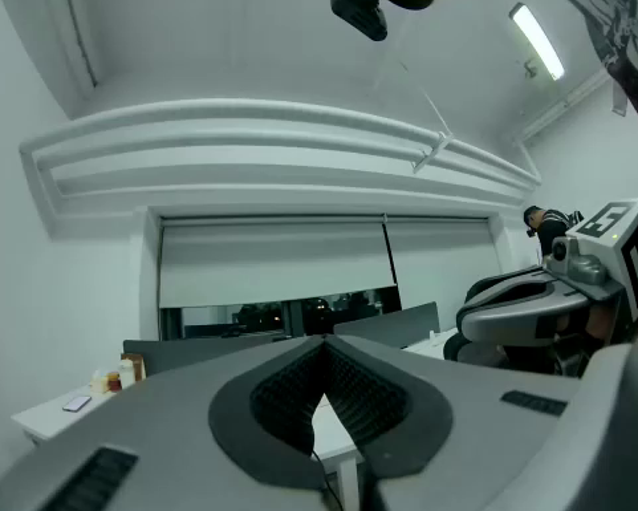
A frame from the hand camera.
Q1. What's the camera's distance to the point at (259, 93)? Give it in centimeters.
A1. 141.6 cm.

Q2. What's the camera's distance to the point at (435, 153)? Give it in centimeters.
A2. 114.8 cm.

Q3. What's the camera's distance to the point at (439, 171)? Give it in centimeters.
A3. 158.6 cm.

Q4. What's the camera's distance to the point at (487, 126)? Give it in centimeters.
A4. 200.3 cm.

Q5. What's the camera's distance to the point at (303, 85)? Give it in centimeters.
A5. 150.4 cm.

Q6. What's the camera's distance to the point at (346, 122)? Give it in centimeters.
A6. 90.6 cm.

